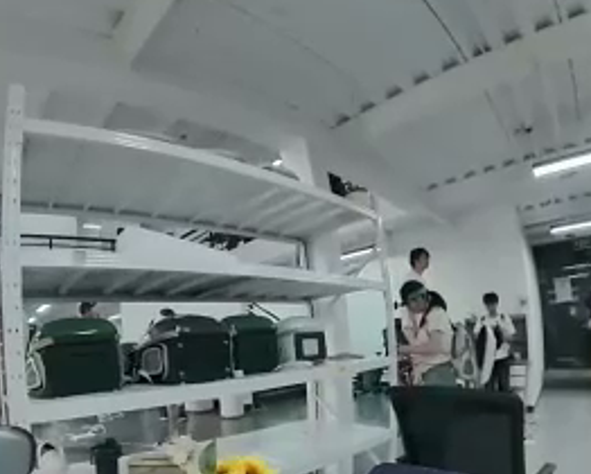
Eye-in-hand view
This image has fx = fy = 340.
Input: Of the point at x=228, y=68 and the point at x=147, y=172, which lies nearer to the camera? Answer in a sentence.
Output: The nearer one is the point at x=147, y=172.
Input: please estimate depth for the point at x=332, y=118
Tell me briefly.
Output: Somewhere near 3.14 m.
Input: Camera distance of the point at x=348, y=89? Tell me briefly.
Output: Around 2.80 m.
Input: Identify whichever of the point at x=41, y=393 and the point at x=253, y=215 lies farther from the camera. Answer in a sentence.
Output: My answer is the point at x=253, y=215.
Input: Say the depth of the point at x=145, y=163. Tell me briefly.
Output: Close to 1.22 m.
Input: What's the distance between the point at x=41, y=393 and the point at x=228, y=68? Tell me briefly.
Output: Estimated: 2.27 m.
